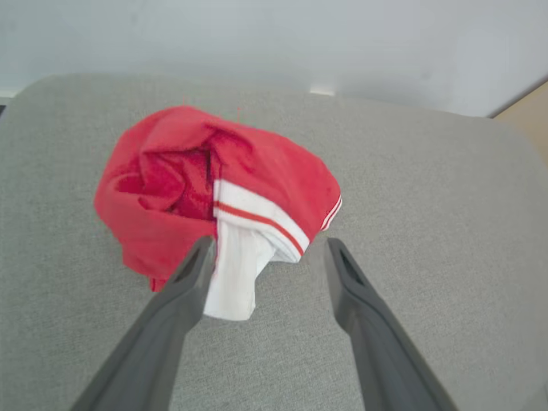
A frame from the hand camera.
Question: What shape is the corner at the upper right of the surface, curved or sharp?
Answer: Curved and rounded

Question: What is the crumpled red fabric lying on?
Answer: The red fabric is lying on a flat grey surface.

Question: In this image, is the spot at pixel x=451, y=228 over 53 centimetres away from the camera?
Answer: No.

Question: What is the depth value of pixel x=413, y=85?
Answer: About 72.6 centimetres.

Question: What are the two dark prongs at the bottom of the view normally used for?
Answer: They are normally used for gripping and picking things up.

